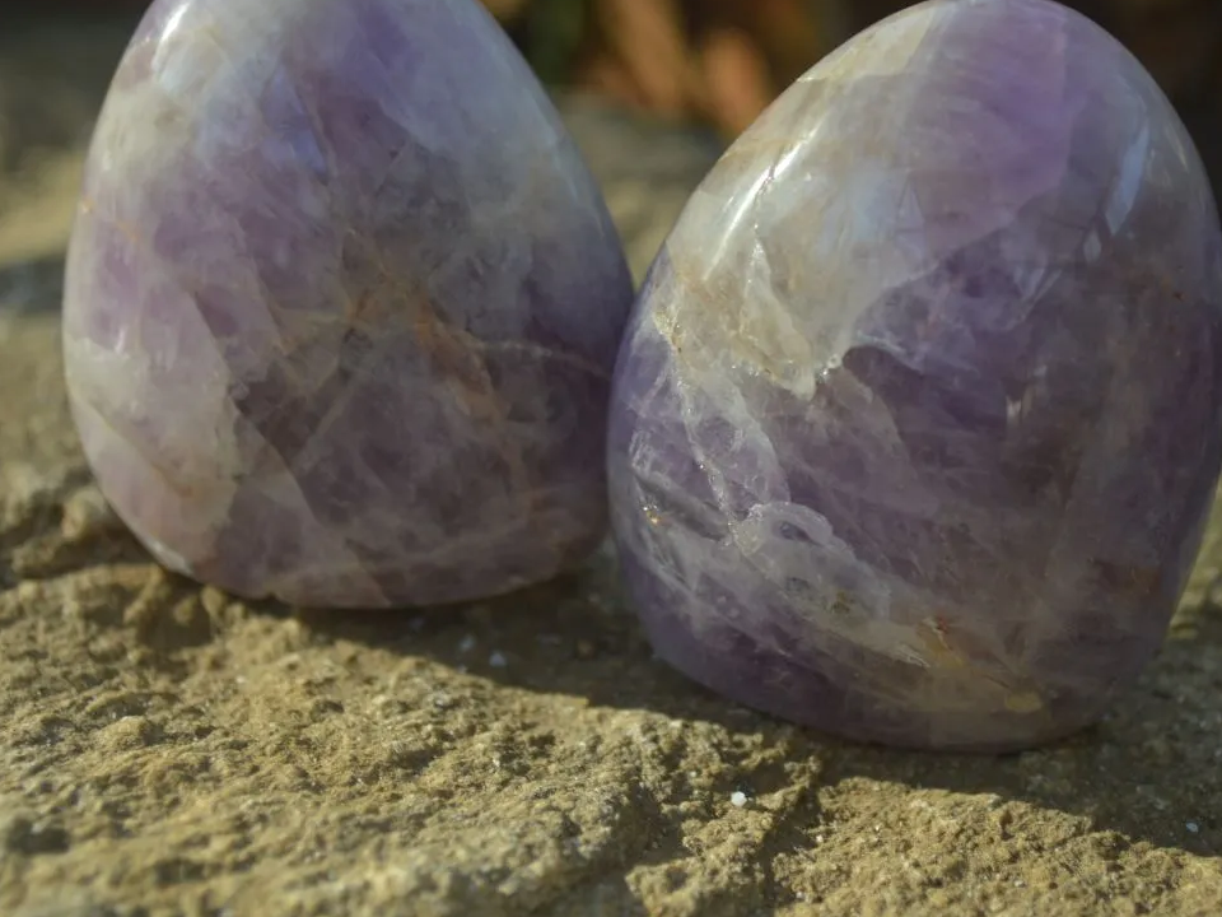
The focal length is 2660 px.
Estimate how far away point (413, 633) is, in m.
0.288
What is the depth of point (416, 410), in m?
0.275
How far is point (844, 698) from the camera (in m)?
0.267
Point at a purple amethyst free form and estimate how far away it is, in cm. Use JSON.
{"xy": [928, 387], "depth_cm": 25.3}
